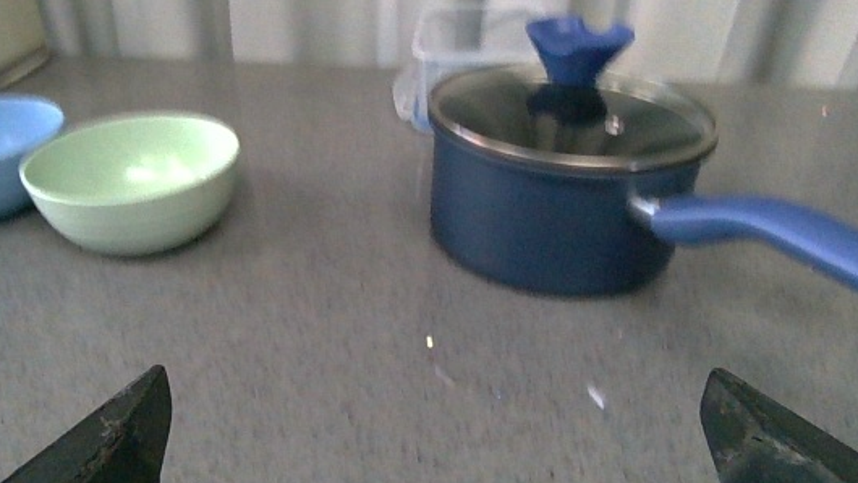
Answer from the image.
Along the tool axis, the green bowl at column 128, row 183 sits beyond the tool tip by 350 millimetres.
The left/right gap between the gripper fingers and the green bowl measures 187 millimetres left.
